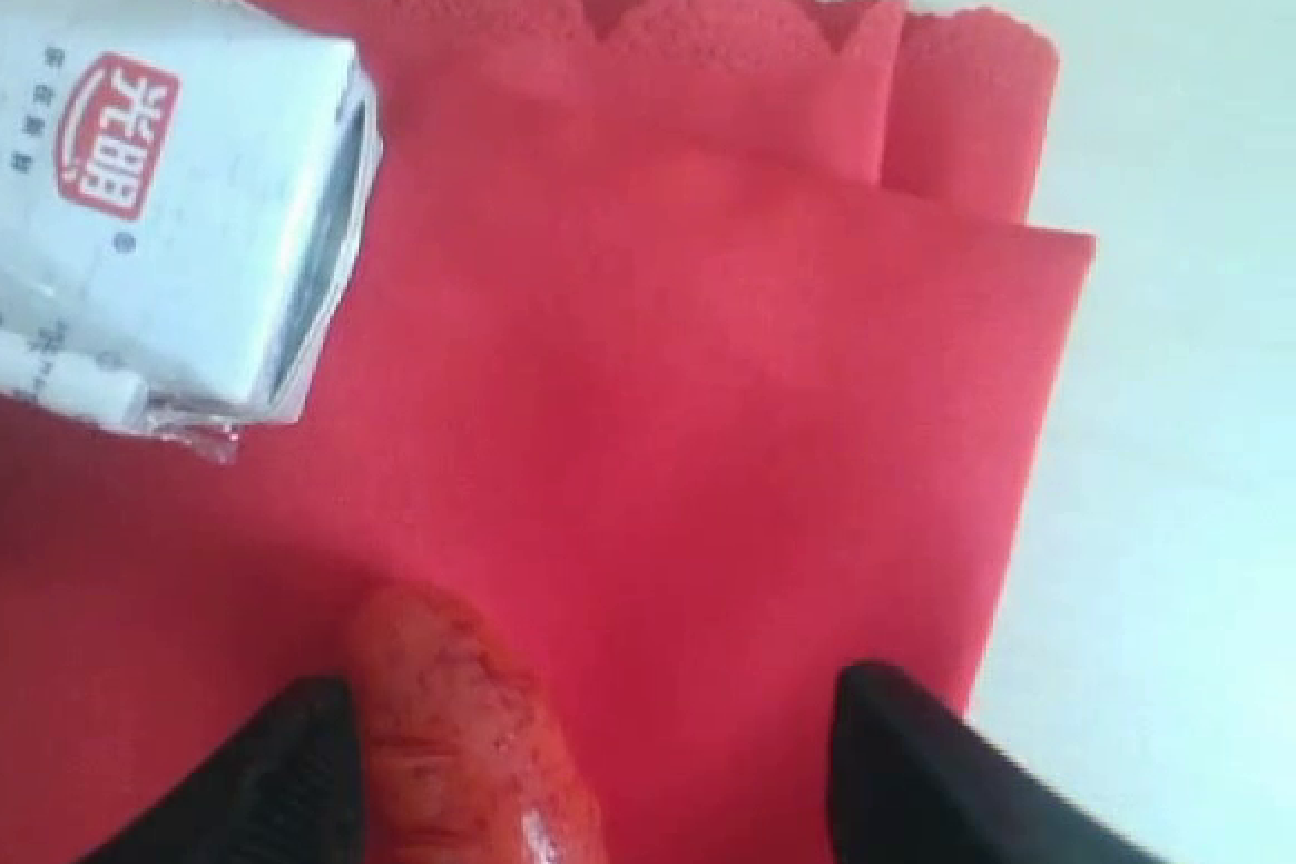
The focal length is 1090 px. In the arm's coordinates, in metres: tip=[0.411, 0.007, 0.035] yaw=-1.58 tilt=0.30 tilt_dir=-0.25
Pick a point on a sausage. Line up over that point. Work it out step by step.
Sausage: pixel (484, 822)
Where the gripper would land: (563, 650)
Gap right in the image ≈ -0.012 m
Gap up in the image ≈ -0.017 m
Image right, in the arm's axes = (cos(yaw), sin(yaw)) = (cos(-1.58), sin(-1.58)) = (-0.009, -1.000)
Image up, in the arm's axes = (-sin(yaw), cos(yaw)) = (1.000, -0.009)
Move = gap right × image right + gap up × image up = -0.012 × (-0.009, -1.000) + (-0.017) × (1.000, -0.009) = (-0.017, 0.012) m
New position = tip + move = (0.411, 0.007) + (-0.017, 0.012) = (0.394, 0.019) m
Distance to move = √((-0.017)² + 0.012²) = 0.021 m
Lined up to begin with (within 0.02 m)? 0.021 ≥ 0.02, so no
